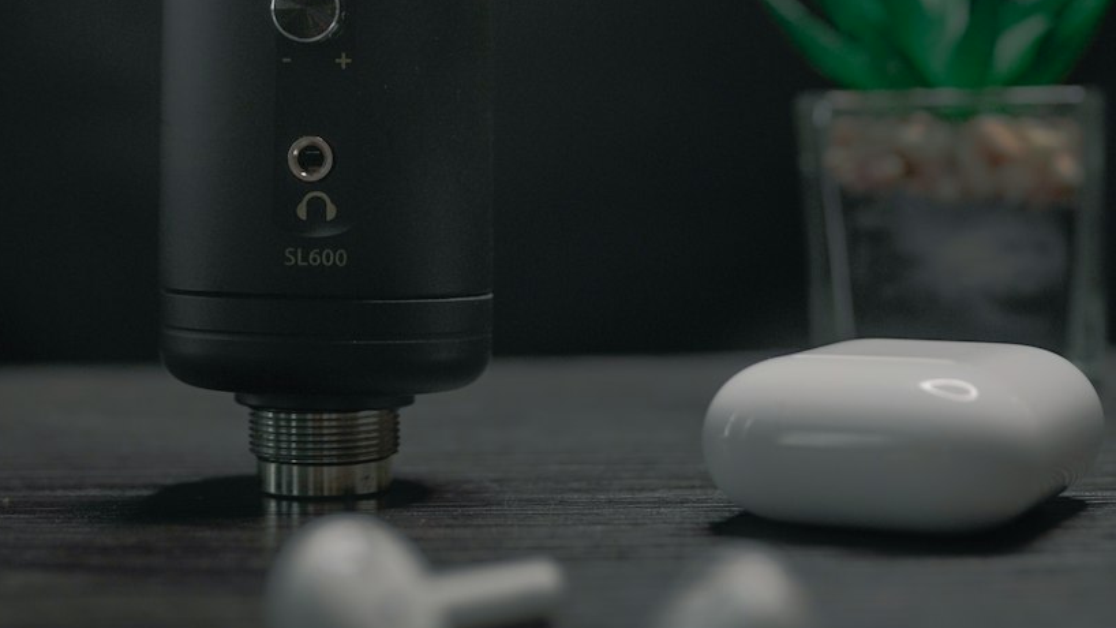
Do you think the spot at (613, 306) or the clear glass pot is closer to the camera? The clear glass pot.
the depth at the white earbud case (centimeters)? 37.9 centimetres.
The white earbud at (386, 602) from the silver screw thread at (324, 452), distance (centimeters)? 8.5 centimetres.
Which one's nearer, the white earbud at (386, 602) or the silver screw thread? The white earbud.
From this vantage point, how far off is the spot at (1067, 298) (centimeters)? 56.1 centimetres.
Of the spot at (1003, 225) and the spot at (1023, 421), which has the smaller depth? The spot at (1023, 421).
